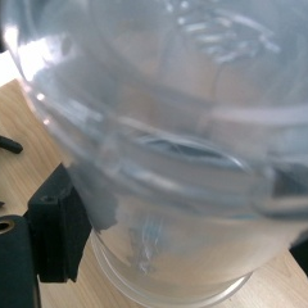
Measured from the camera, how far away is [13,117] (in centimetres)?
51.5

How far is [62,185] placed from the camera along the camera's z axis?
0.076 m

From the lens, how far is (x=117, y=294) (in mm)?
354

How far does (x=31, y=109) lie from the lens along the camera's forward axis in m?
0.521

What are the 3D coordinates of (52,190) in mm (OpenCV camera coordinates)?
(-27, 10, 74)

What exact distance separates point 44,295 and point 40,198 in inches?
13.99

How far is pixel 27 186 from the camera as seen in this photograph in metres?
0.439

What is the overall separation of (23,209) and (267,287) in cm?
35.6

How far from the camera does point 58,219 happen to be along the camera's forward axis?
0.068 meters

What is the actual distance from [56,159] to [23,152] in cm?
6.4

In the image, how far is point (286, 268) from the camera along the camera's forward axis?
35.5cm

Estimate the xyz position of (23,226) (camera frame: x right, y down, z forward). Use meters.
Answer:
(-0.030, 0.017, 0.065)

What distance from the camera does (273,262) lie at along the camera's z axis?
0.360 meters

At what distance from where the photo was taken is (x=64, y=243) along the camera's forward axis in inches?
2.75

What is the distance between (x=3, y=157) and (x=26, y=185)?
76mm

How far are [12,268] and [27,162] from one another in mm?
447

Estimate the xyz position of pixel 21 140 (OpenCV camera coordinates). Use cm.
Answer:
(-23.2, -2.4, 48.6)
